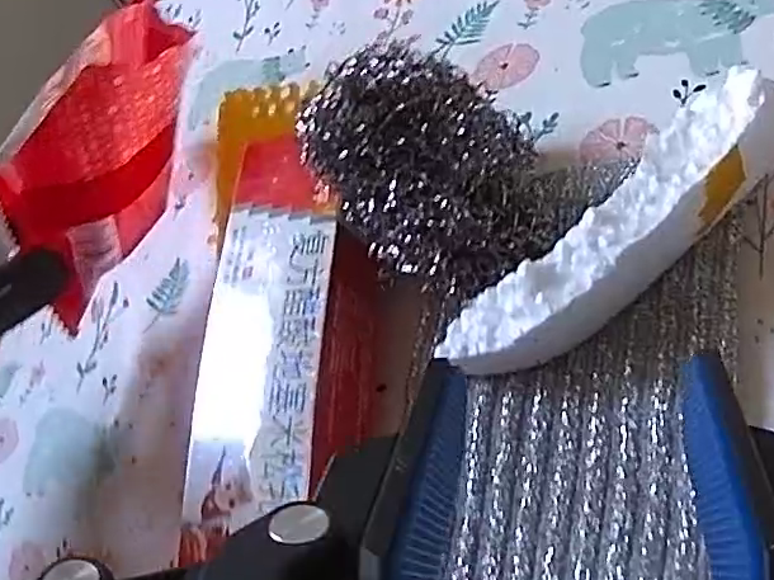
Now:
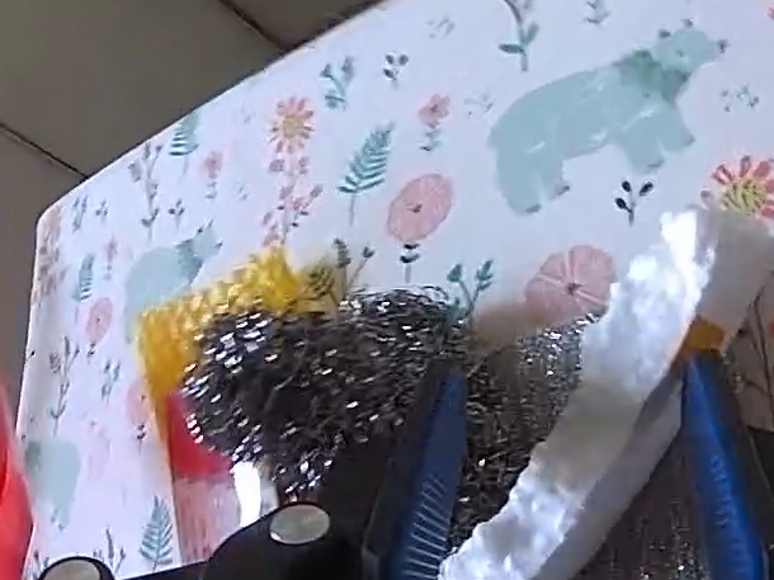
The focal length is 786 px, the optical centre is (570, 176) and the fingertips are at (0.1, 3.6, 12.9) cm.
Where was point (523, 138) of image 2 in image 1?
[608, 34]
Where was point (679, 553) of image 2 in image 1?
[662, 346]
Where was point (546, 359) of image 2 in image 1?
[589, 186]
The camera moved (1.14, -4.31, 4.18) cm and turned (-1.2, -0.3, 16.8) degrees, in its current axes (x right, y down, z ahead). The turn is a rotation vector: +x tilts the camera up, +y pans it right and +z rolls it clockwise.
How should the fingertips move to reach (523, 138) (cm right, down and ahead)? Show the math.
In image 1: (608, 34)
Lens distortion: small
Without the rotation = (608, 34) rotated by (1.2, 0.3, -16.8) degrees = (567, 12)
Disparity in y = 12 − 138 = -126 px
Pixels from centre = 12 − 176 = -164 px
Depth = (focal length × move down − pixels from centre × move ahead) ÷ disparity = (786 × (-4.31) − (-164) × 4.18) ÷ (-126) = (-3387.66 − (-685.52)) ÷ (-126) = -2702.14 ÷ (-126) = 21.4 cm
Right of the camera = (x − centre x) × depth ÷ focal length = (523 − 570) × 21.4 ÷ 786 = -1.3 cm
Down from the camera = (y − centre y) × depth ÷ focal length = (138 − 176) × 21.4 ÷ 786 = -1.0 cm
From the fingertips = (right, down, depth) − fingertips = (-1.3, -1.0, 21.4) − (0.1, 3.6, 12.9) = (-1.4, -4.6, 8.5) cm
Between the fingers? no
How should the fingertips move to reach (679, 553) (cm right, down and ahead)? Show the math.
In image 1: (662, 346)
Lens distortion: too large to triangulate
Estimated depth ≈ 13.2 cm
Right of the camera ≈ 2.0 cm
Down from the camera ≈ 7.0 cm
From the fingertips = (right, down, depth) − fingertips = (2.0, 7.0, 13.2) − (0.1, 3.6, 12.9) = (1.9, 3.4, 0.3) cm
Between the fingers? no
